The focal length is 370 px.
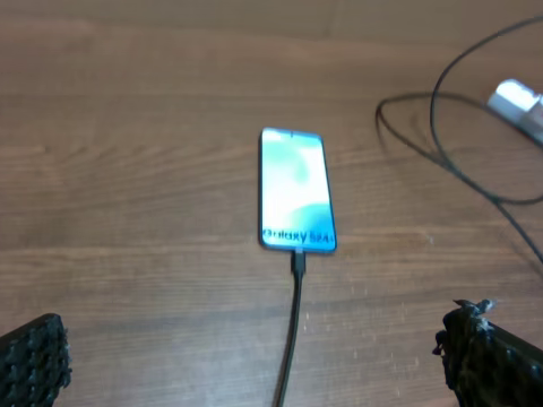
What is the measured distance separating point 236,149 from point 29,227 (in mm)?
221

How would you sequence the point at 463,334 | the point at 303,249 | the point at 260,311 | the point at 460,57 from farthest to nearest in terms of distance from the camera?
the point at 460,57, the point at 303,249, the point at 260,311, the point at 463,334

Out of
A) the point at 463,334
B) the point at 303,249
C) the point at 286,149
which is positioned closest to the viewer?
the point at 463,334

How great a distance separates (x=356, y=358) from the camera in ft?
1.006

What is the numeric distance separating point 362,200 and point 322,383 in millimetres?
200

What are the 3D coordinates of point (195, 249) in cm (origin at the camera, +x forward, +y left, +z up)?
(33.2, 7.0, -4.2)

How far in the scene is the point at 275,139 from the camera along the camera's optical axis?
430 mm

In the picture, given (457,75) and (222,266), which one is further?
(457,75)

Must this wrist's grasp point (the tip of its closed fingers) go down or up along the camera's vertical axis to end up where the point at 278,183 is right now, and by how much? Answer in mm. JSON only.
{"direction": "up", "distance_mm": 55}

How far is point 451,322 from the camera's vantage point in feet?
0.312

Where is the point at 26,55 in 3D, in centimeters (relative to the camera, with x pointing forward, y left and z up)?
(43.9, 30.8, 18.6)

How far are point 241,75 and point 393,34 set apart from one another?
0.310m

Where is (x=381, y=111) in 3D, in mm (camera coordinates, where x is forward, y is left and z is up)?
(525, -153, 129)

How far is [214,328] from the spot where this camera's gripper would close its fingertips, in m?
0.214

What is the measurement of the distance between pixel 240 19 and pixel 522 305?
52.0 cm

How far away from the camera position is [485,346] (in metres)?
0.082

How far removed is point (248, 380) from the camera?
0.909 ft

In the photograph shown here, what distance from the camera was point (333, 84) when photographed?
1.768 feet

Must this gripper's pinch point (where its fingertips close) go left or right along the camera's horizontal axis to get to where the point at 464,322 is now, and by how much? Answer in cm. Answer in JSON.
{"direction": "right", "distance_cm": 5.4}

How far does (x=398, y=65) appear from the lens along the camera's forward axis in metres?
0.612

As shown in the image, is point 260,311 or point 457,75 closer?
point 260,311

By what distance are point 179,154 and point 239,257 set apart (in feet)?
0.454

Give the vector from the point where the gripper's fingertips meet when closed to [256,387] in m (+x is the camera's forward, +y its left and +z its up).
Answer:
(0.180, 0.004, -0.105)

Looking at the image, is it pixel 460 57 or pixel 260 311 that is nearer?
pixel 260 311

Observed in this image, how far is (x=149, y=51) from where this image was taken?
0.497m

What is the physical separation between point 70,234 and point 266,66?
0.359 metres

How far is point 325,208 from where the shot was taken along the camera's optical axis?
0.384m
